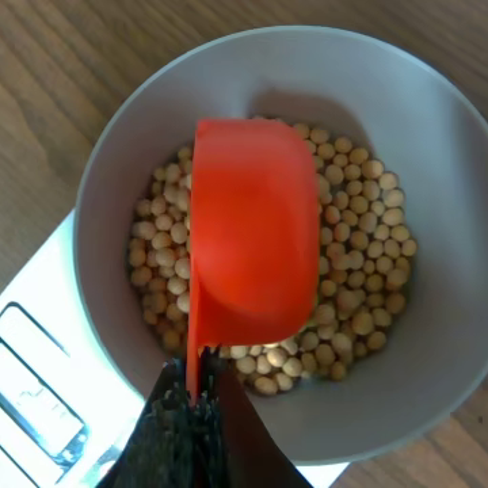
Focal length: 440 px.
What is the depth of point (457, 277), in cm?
12.9
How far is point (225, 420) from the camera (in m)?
0.069
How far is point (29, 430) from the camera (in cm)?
19.0
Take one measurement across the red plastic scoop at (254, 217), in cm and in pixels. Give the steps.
Real span ≈ 5.4 cm
Opposite edges: (252, 343), (257, 120)
Apparent span = √((257 − 252)² + (343 − 120)²) = 223 px
